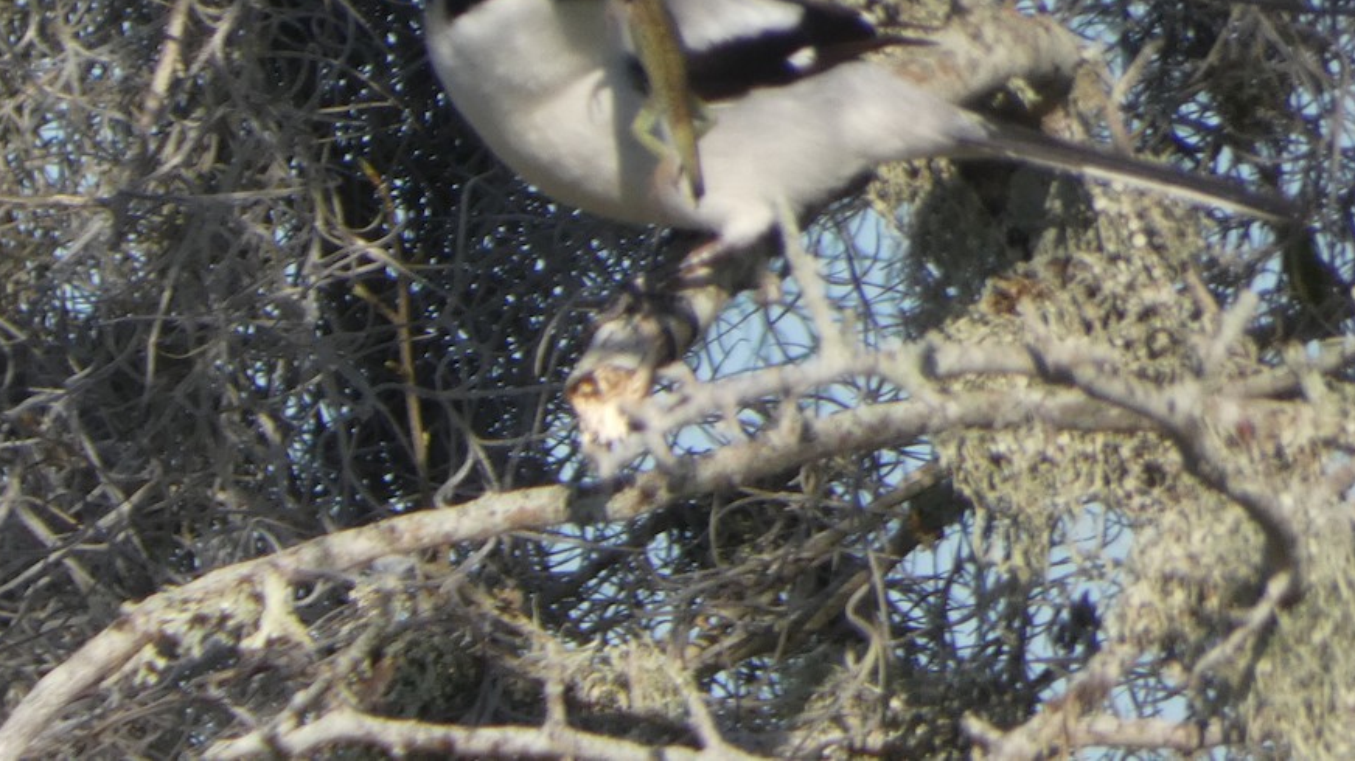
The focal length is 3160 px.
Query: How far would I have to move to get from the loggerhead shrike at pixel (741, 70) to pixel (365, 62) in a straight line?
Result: 121 millimeters
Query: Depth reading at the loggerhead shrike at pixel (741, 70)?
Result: 736 millimeters
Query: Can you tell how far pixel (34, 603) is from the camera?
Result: 791 millimeters
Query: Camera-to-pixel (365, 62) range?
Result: 812 millimeters
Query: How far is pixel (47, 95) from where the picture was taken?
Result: 779 millimeters
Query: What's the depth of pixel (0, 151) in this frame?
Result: 795 millimeters
